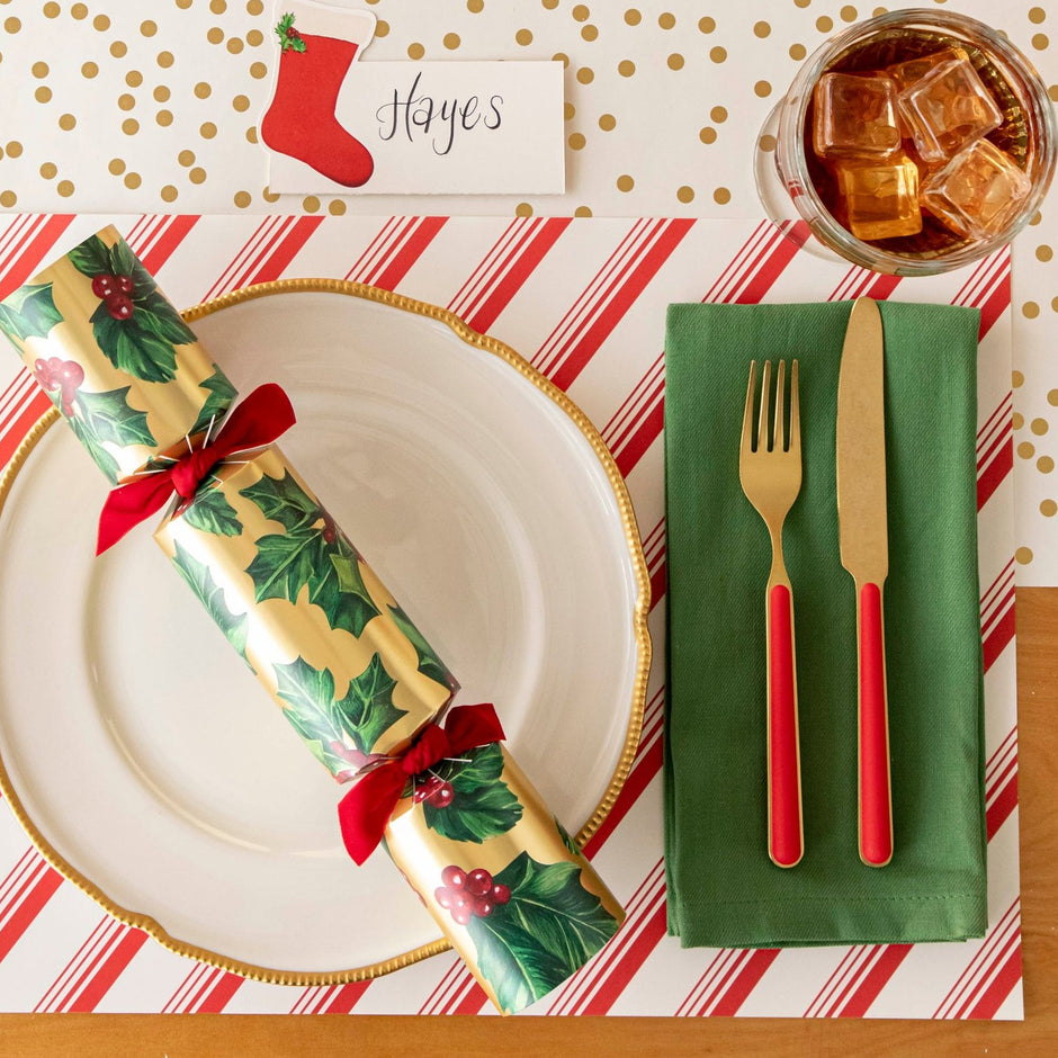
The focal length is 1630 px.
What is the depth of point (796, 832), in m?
0.62
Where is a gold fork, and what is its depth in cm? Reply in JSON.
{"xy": [773, 505], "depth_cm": 63.4}
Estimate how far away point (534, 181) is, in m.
0.66
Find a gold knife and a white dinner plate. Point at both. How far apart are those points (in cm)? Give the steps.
Gold knife: pixel (867, 564), depth ~ 62.8 cm
White dinner plate: pixel (196, 716), depth ~ 63.5 cm
Difference across the image ~ 26.6 cm
Depth difference = 63.5 - 62.8 = 0.7 cm
Distance = sqrt(difference across the image**2 + depth difference**2) = sqrt(26.6**2 + 0.7**2) = 26.6 cm
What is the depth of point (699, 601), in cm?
63.7
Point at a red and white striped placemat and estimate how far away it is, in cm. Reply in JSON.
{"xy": [503, 283], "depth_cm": 65.7}
